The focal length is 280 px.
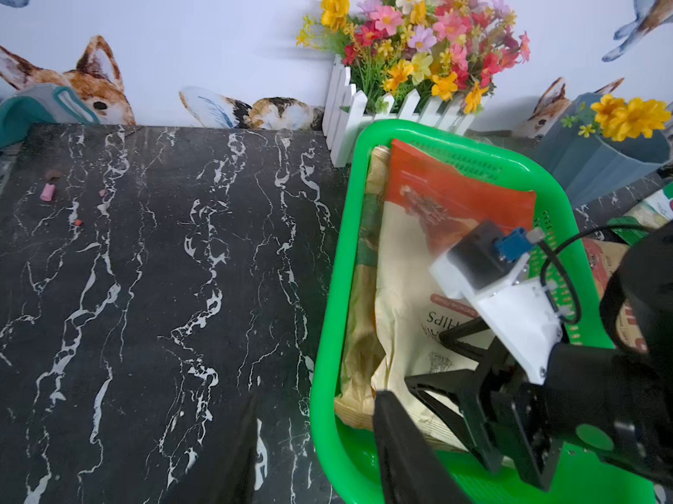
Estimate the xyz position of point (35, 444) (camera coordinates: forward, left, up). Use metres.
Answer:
(0.229, 0.258, -0.155)

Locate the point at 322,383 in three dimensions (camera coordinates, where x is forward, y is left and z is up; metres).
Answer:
(0.214, 0.011, -0.093)

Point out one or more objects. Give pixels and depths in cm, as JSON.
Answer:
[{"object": "cream-and-rust bag", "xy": [402, 270], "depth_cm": 28.7}, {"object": "yellowish bag", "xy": [357, 349], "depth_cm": 26.2}]

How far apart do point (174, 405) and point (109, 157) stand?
319 millimetres

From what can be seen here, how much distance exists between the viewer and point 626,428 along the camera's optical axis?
0.525 ft

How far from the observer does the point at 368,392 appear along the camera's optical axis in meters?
0.257

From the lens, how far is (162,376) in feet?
0.889

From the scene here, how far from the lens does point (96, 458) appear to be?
0.769 feet

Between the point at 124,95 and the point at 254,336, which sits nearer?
the point at 254,336

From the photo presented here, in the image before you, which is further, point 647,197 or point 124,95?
point 647,197

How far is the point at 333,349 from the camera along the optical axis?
0.227 meters

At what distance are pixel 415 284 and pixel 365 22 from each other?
0.264 m

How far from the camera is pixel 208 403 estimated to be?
0.270m

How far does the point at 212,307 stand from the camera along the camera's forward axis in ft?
1.015

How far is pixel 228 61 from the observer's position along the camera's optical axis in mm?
376

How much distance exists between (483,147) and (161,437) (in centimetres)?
46.6

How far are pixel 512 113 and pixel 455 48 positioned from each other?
1.011 feet

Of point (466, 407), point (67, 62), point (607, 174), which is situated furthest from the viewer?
point (607, 174)
